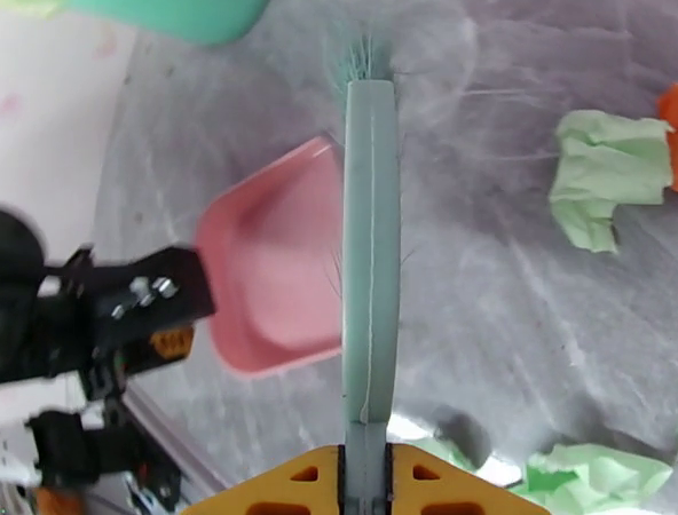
| sensor-to-brush at (x=372, y=251) distance | 7.7 centimeters |
| farthest of the green scrap at (x=606, y=171) and the dustpan at (x=274, y=275) | the dustpan |
| point (x=206, y=70) to the brush at (x=372, y=251) dist | 45.0 centimeters |
| which farther point (x=299, y=484) vs point (x=602, y=481) | point (x=602, y=481) |
| point (x=433, y=410) observed depth | 26.8 centimeters |
| the dustpan at (x=274, y=275) / the green scrap at (x=606, y=171) distance | 24.8 centimeters |
